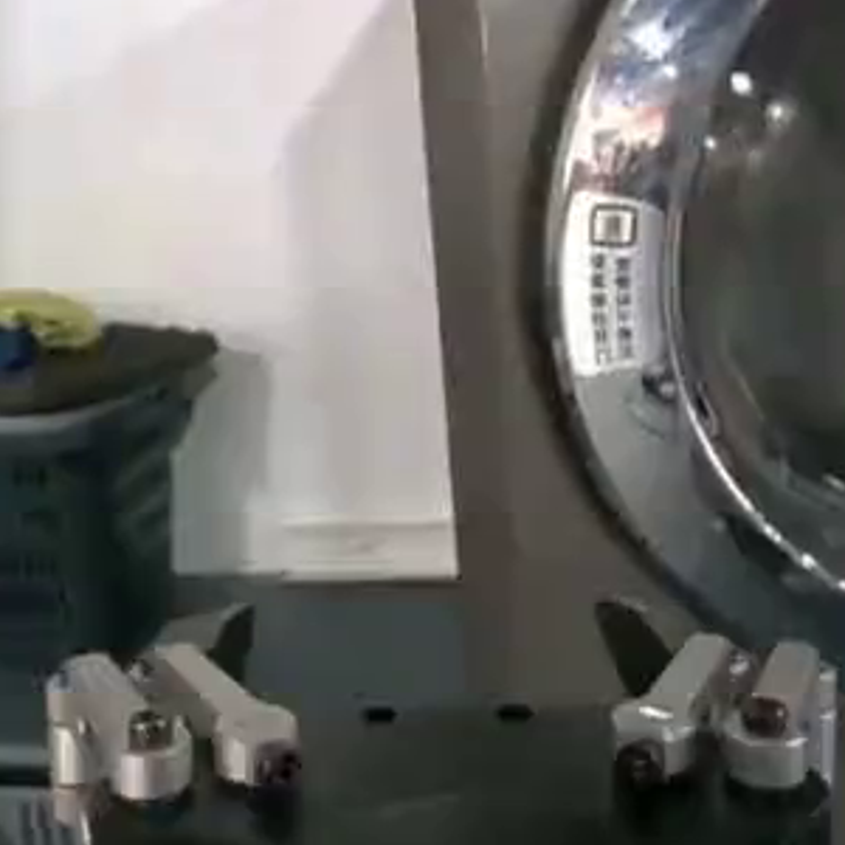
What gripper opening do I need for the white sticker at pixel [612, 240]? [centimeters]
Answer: Roughly 5 centimeters
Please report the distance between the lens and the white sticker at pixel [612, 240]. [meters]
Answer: Roughly 0.51 meters
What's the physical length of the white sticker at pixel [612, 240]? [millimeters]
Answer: Roughly 98 millimeters
